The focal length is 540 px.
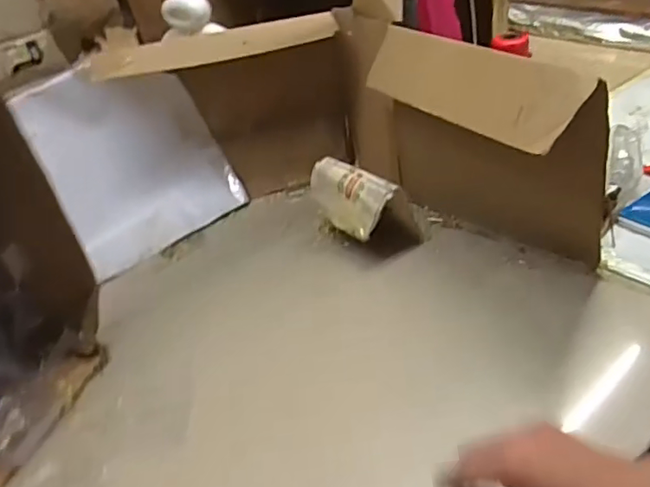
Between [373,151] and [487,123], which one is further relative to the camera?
[373,151]

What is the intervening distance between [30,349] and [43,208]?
16.9cm

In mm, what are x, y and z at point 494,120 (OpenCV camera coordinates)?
(192, -138, 606)

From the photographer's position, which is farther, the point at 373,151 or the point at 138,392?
the point at 373,151

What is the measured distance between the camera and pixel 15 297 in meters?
0.654

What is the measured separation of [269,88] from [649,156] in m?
0.703

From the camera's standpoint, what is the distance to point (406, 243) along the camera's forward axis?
0.794 metres

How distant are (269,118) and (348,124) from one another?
5.65 inches

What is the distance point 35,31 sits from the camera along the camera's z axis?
2.112 meters

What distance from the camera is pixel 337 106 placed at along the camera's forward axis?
102.0cm

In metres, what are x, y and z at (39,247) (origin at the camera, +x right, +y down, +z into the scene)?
(-0.306, 0.007, 0.639)

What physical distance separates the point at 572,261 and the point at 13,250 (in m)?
0.670

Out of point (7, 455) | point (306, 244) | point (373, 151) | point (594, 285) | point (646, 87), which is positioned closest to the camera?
point (7, 455)

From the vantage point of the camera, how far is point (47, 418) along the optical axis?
2.058ft

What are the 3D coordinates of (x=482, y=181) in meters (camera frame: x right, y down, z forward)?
(0.241, -0.095, 0.813)

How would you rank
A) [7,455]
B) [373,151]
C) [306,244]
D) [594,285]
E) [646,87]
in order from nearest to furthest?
[7,455] → [594,285] → [306,244] → [373,151] → [646,87]

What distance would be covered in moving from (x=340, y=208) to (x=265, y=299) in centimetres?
17.3

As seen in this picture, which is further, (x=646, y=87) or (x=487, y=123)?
(x=646, y=87)

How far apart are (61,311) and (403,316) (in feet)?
1.320

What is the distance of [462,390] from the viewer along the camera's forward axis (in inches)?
22.47

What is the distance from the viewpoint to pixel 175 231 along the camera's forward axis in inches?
36.63

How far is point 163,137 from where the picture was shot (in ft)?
3.173

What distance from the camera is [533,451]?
320 mm
